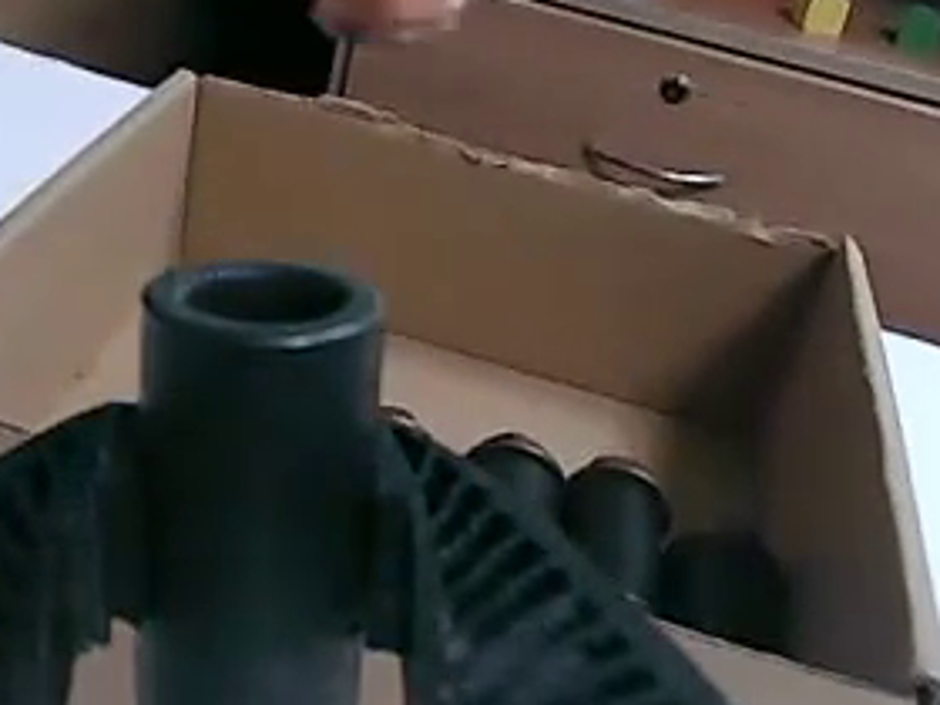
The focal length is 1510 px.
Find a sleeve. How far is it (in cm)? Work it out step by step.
Location: (263, 438)
Opposite edges: (148, 508), (380, 512)
Span in pixels = √((380 − 148)² + (512 − 508)²) = 232 px
True span ≈ 1.9 cm
Depth = focal length × true span ÷ span in pixels = 1510 × 1.9 ÷ 232 = 12.4 cm
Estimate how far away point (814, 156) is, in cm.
97.9
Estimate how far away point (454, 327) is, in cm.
33.5
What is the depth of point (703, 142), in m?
1.00
